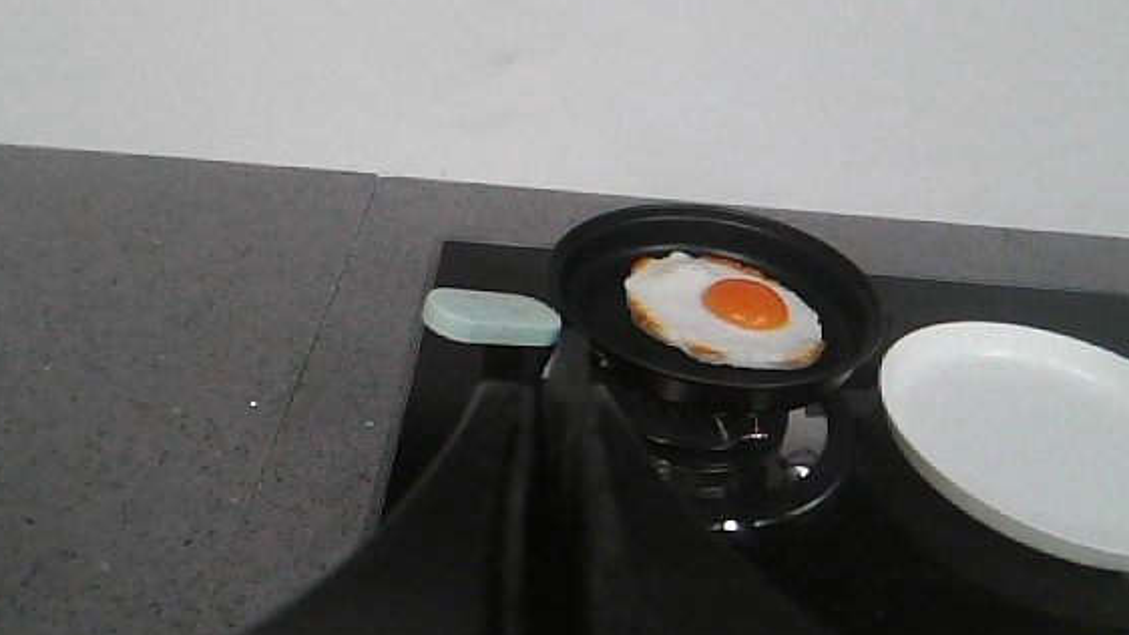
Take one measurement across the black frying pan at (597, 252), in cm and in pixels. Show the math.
True span ≈ 15.8 cm
Opposite edges: (552, 288), (882, 329)
Apparent span = √((882 − 552)² + (329 − 288)²) = 333 px
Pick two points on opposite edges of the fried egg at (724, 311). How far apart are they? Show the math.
True span ≈ 9.6 cm
Opposite edges: (627, 297), (820, 325)
Apparent span = √((820 − 627)² + (325 − 297)²) = 195 px
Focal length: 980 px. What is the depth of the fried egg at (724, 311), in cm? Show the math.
Depth = focal length × true span ÷ apparent span = 980 × 9.6 ÷ 195 = 48.2 cm
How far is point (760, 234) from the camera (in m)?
0.544
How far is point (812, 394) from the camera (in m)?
0.432
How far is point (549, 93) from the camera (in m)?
0.733
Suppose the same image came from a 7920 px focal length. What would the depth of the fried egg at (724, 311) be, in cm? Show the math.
Depth = focal length × true span ÷ apparent span = 7920 × 9.6 ÷ 195 = 389.9 cm
